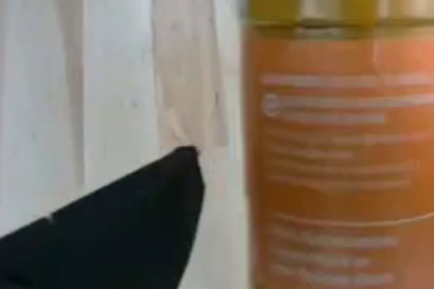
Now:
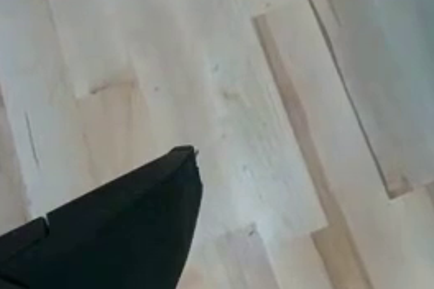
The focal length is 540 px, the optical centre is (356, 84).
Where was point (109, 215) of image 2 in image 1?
on the gripper
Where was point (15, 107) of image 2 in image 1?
out of view
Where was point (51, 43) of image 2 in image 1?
hidden
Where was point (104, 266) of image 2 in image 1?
on the gripper
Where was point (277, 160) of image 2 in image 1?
out of view
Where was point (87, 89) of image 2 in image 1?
out of view
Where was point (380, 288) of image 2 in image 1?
out of view
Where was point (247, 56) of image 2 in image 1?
out of view
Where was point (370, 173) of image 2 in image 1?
out of view
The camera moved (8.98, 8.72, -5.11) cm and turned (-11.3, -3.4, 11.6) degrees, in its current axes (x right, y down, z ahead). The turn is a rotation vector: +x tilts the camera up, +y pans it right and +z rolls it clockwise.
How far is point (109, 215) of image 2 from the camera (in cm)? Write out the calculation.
In image 1: it moves with the camera, so can't triangulate
Depth ~ 7.5 cm
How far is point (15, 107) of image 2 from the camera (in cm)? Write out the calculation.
In image 1: out of view, so can't triangulate
Depth ~ 36.3 cm
